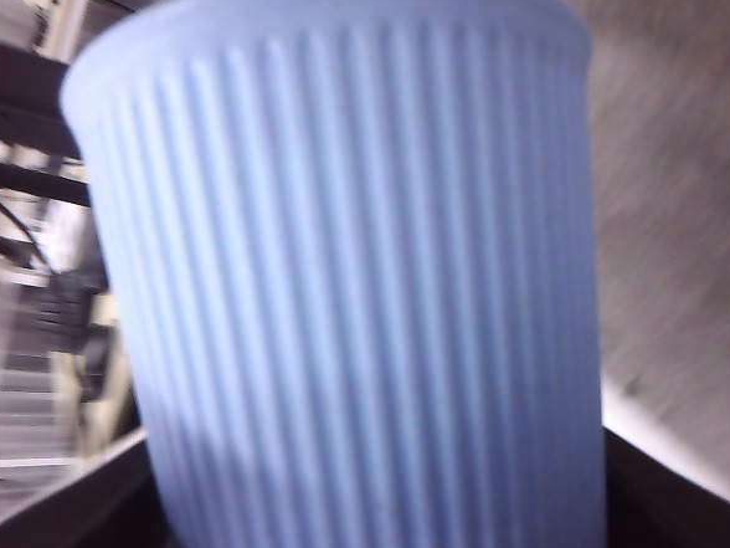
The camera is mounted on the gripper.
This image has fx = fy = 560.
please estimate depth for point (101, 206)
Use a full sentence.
The scene depth at point (101, 206) is 2.9in.

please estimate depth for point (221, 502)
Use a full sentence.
The scene depth at point (221, 502) is 2.8in.

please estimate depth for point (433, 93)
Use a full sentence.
The scene depth at point (433, 93) is 2.4in.

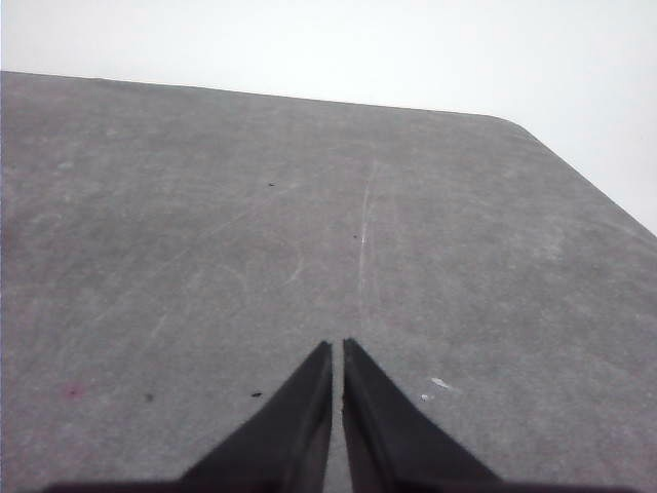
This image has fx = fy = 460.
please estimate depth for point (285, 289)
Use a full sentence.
The scene depth at point (285, 289) is 12.6in.

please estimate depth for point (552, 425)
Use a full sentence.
The scene depth at point (552, 425) is 9.9in.

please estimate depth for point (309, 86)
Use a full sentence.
The scene depth at point (309, 86) is 26.8in.

